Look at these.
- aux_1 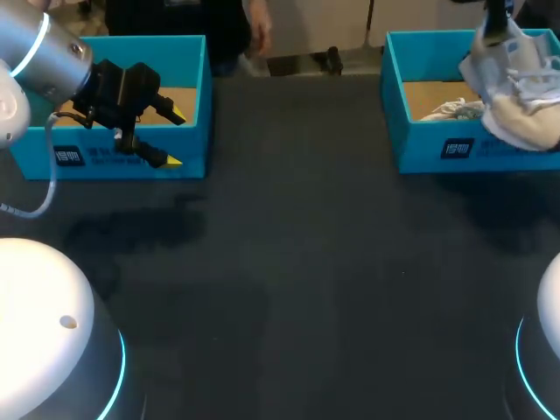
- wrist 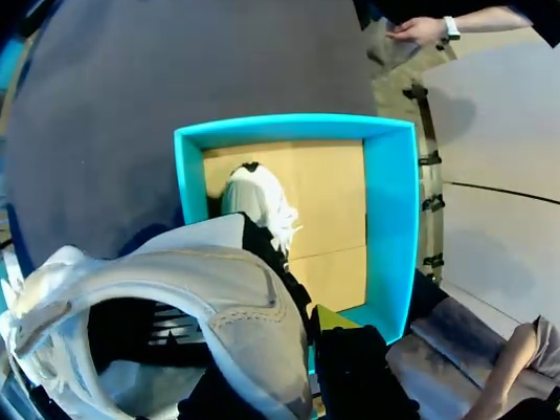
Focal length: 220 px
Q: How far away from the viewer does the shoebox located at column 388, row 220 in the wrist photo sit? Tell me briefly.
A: It's roughly 13.3 in from the lens.
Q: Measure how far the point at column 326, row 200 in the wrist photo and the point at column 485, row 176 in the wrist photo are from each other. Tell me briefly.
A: I'd say 48.7 in.
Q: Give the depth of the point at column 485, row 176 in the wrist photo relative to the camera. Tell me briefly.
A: About 34.0 in.
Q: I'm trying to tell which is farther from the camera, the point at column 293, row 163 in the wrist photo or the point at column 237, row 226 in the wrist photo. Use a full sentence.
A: The point at column 293, row 163 in the wrist photo is farther.
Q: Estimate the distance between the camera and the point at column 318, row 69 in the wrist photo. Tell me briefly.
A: The depth is 13.8 in.
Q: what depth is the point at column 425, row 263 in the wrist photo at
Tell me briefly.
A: Roughly 58.7 in.
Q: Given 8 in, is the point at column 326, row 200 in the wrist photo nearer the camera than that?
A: No
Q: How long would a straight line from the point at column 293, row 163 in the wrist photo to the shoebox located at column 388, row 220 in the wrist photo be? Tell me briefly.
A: I get 7.4 in.
